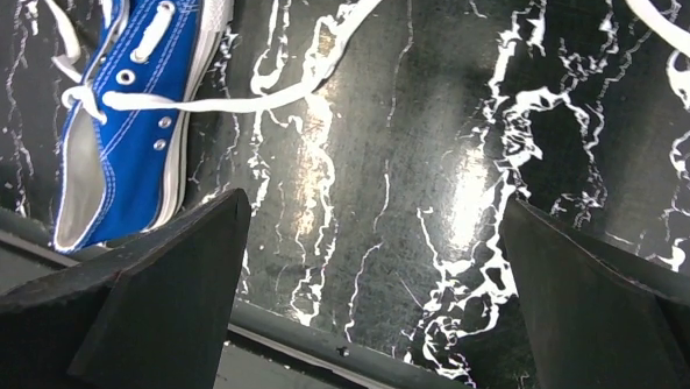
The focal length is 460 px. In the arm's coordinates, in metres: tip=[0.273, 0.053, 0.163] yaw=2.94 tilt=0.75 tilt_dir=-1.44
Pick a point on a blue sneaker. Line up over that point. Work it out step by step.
Blue sneaker: pixel (166, 2)
Going straight down, the gripper lands at: (444, 141)
Error right in the image ≈ -0.164 m
Error up in the image ≈ 0.088 m
Image right, in the arm's axes = (cos(yaw), sin(yaw)) = (cos(2.94), sin(2.94)) = (-0.980, 0.200)
Image up, in the arm's axes = (-sin(yaw), cos(yaw)) = (-0.200, -0.980)
Move = error right × image right + error up × image up = -0.164 × (-0.980, 0.200) + 0.088 × (-0.200, -0.980) = (0.143, -0.119) m
Target = tip + move = (0.273, 0.053) + (0.143, -0.119) = (0.416, -0.066) m
Length of the move = √(0.143² + (-0.119)²) = 0.186 m
Lined up before the move (within 0.02 m)? 0.186 ≥ 0.02, so no
